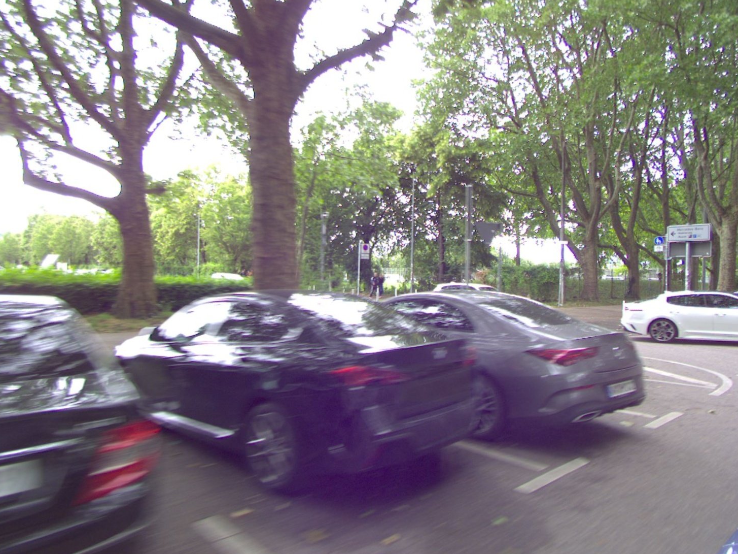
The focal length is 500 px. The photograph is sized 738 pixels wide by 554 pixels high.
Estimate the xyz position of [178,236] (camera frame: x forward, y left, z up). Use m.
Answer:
(63.45, 24.32, 4.97)

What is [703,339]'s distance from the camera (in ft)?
46.4

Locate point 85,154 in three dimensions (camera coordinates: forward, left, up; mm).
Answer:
(13838, 7953, 3300)

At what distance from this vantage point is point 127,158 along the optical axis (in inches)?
515

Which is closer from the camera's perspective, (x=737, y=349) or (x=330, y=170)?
(x=737, y=349)

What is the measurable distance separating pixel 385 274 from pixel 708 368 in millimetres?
28310

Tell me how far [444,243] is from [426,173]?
7.92 metres

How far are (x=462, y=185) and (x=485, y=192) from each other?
8.21ft

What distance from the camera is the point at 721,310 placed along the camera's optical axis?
44.1 feet

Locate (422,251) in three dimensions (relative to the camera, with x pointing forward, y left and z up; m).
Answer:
(37.89, -4.01, 1.85)

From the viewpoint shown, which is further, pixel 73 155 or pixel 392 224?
pixel 392 224

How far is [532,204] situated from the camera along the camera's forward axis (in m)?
36.2

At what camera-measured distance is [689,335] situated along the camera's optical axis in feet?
49.8

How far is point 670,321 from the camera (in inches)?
553

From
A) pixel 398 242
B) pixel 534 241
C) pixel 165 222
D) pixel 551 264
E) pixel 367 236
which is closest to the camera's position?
pixel 551 264

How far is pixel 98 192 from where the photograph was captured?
518 inches

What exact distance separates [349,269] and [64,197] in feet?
87.3

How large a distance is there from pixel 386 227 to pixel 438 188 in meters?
9.17

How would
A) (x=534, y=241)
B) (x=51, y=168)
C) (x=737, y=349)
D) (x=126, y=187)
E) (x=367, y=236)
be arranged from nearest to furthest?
(x=737, y=349), (x=126, y=187), (x=51, y=168), (x=367, y=236), (x=534, y=241)

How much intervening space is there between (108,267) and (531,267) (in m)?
22.9

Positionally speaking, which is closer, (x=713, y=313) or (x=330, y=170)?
(x=713, y=313)

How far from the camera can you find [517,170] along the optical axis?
108ft

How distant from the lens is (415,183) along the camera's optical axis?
36.0 meters
